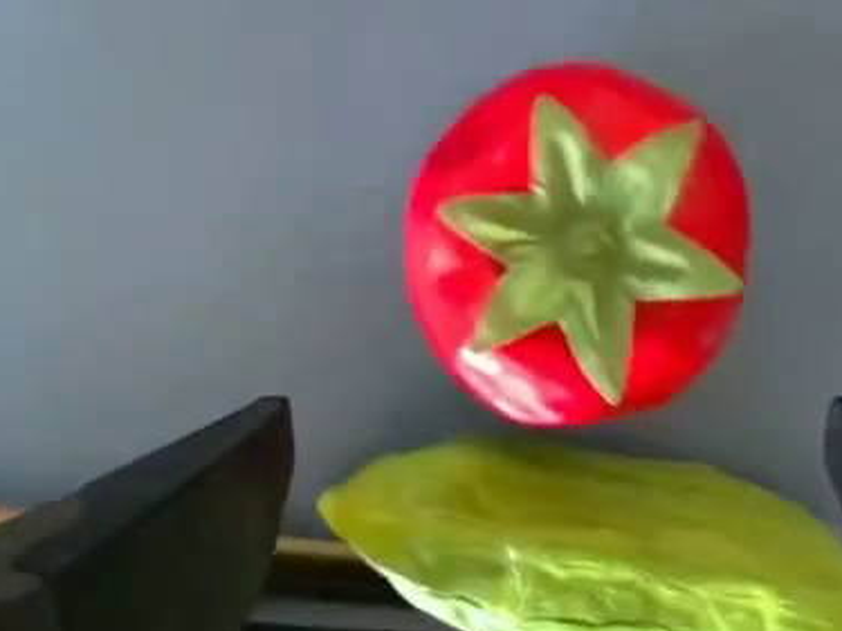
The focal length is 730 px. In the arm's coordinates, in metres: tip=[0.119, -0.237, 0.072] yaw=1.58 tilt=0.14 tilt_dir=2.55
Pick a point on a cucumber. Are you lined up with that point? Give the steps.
Cucumber: at (593, 558)
Spot straight below the gripper: (554, 403)
Offset right in the image: about 0.012 m
Offset up in the image: about -0.041 m
Image right, in the arm's axes = (cos(yaw), sin(yaw)) = (cos(1.58), sin(1.58)) = (-0.009, 1.000)
Image up, in the arm's axes = (-sin(yaw), cos(yaw)) = (-1.000, -0.009)
Move = offset right * image right + offset up * image up = 0.012 * (-0.009, 1.000) + (-0.041) * (-1.000, -0.009) = (0.041, 0.012) m
Goal = tip + move = (0.119, -0.237) + (0.041, 0.012) = (0.160, -0.225) m
Distance to move = sqrt(0.041^2 + 0.012^2) = 0.043 m
Lined up (within 0.02 m)? 0.043 >= 0.02, so no
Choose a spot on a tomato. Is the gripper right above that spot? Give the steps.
Tomato: at (575, 245)
Spot straight below the gripper: (554, 403)
Offset right in the image: about 0.003 m
Offset up in the image: about 0.026 m
Image right, in the arm's axes = (cos(yaw), sin(yaw)) = (cos(1.58), sin(1.58)) = (-0.009, 1.000)
Image up, in the arm's axes = (-sin(yaw), cos(yaw)) = (-1.000, -0.009)
Move = offset right * image right + offset up * image up = 0.003 * (-0.009, 1.000) + 0.026 * (-1.000, -0.009) = (-0.026, 0.003) m
Goal = tip + move = (0.119, -0.237) + (-0.026, 0.003) = (0.093, -0.234) m
Distance to move = sqrt((-0.026)^2 + 0.003^2) = 0.026 m
Lined up (within 0.02 m)? 0.026 >= 0.02, so no
